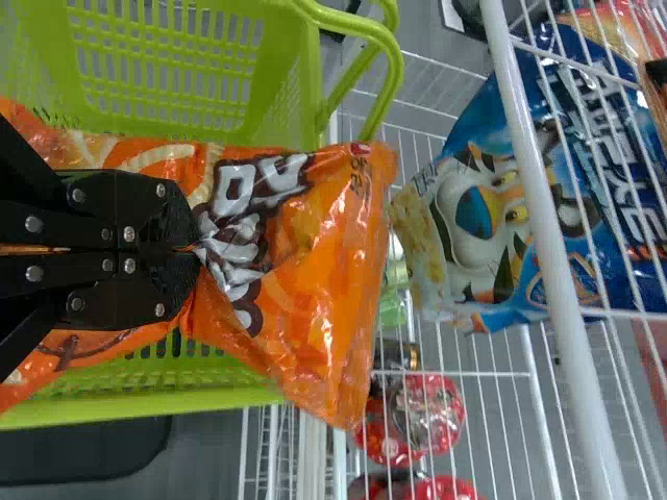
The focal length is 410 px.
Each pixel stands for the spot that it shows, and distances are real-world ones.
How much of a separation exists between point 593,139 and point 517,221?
0.09m

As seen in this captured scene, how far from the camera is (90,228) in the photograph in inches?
4.44

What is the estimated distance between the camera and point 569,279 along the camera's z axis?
0.18 m

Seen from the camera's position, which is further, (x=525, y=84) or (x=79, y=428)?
(x=79, y=428)

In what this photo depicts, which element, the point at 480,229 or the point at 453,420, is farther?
the point at 453,420

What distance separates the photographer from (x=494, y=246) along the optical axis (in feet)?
1.24

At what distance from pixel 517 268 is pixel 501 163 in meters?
0.10

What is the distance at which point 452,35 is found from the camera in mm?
1912

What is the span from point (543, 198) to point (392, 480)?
1.621ft

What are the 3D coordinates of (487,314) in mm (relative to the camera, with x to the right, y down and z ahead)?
(149, 67, 411)

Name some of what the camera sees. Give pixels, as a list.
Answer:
- green basket (177, 380)

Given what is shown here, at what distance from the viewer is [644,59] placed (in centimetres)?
34.0

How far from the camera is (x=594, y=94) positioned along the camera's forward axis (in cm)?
33.7

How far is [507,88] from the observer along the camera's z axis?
0.718 feet

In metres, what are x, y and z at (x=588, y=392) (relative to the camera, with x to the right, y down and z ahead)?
(0.097, 0.057, 0.159)

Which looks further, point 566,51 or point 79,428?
point 79,428

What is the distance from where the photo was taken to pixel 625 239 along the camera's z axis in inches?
12.14
